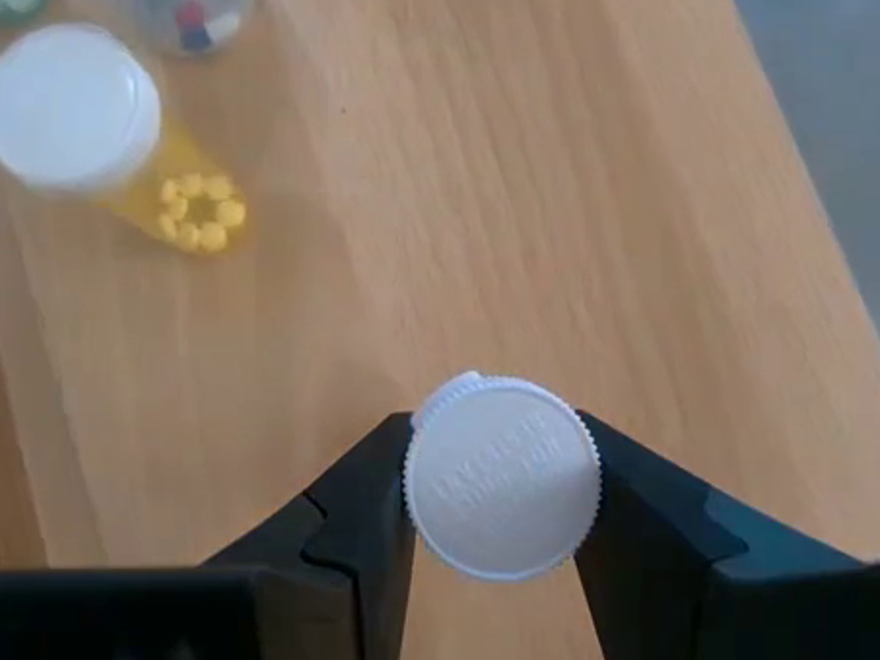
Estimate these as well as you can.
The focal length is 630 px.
Q: Is the white cap at [504, 462] too wide to fit in a gripper that opens to 1 centimeter?
A: yep
Q: Toward the white cap at [504, 462]: must the yellow bottle shift left or right in the frame?
A: right
Q: Judging by the image, which way, down or up, should the white cap at [504, 462] go to reach the yellow bottle?
A: up
